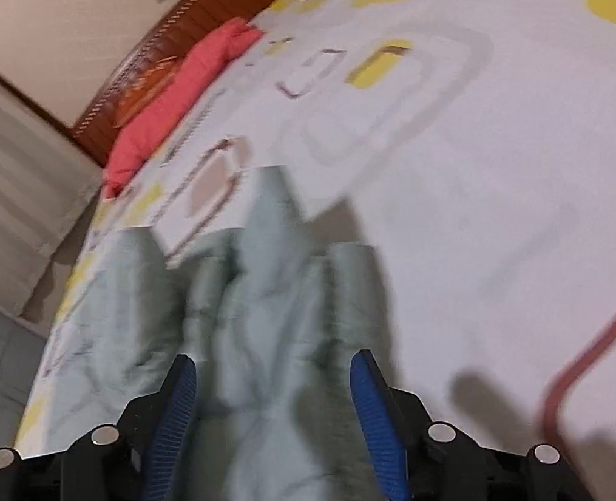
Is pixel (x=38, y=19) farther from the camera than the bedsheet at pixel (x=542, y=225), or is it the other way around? pixel (x=38, y=19)
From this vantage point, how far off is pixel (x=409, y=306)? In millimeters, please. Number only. 189
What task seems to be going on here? Handling or folding a cloth
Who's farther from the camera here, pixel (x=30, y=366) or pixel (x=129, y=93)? pixel (x=30, y=366)
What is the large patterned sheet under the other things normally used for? It is normally used to cover a mattress so that someone can lie on it.
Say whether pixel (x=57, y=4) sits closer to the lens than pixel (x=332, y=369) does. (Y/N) N
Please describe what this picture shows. A crumpled grey-green cloth lies on a bed with a white, yellow and red patterned sheet, with a gripper's two blue-and-black fingers at the bottom edge and red and orange items by a brown headboard in the background.
